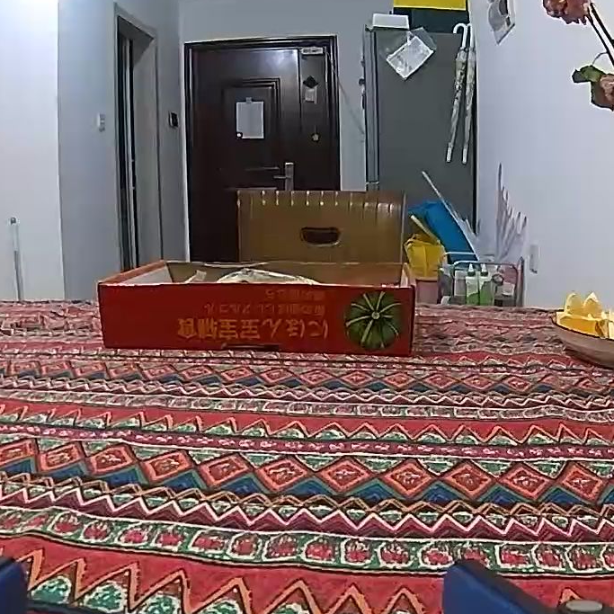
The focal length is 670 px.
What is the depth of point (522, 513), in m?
0.317
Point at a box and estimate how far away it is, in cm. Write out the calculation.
Pixel: (256, 315)
Edge pixels: (97, 303), (415, 311)
Span in the image = sqrt((415 - 97)^2 + (311 - 303)^2) = 318 px
Physical span: about 31.9 cm
Depth = focal length * physical span / span in the image = 670 * 31.9 / 318 = 67.2 cm
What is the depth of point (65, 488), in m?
0.360
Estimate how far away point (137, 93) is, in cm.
398.9
